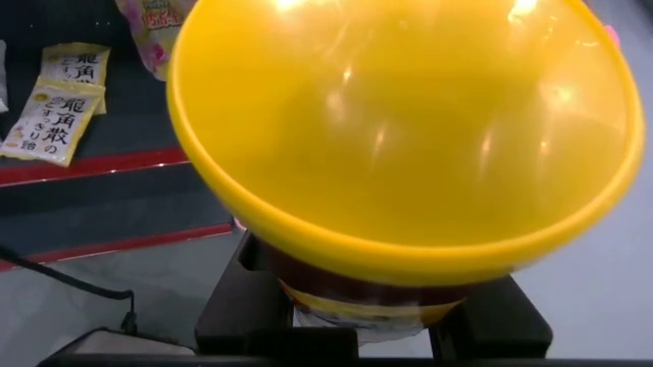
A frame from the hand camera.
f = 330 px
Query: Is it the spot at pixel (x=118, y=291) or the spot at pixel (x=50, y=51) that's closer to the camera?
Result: the spot at pixel (x=50, y=51)
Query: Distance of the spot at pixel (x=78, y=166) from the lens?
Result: 67.8 cm
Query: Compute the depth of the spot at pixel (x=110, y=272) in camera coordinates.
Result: 105.8 cm
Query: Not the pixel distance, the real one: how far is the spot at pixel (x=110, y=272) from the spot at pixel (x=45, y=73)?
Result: 62.1 cm
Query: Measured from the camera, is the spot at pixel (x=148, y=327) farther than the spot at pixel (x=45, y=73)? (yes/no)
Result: yes
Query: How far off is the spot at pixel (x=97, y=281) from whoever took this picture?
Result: 104.3 cm
